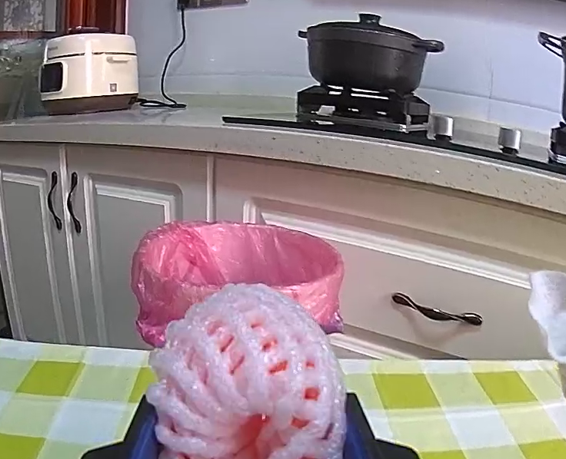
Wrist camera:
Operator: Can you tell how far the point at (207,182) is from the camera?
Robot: approx. 0.743 metres
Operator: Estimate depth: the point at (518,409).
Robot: approx. 0.388 metres
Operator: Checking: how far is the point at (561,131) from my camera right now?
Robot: approx. 0.653 metres
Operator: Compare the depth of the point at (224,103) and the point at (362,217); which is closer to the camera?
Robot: the point at (362,217)
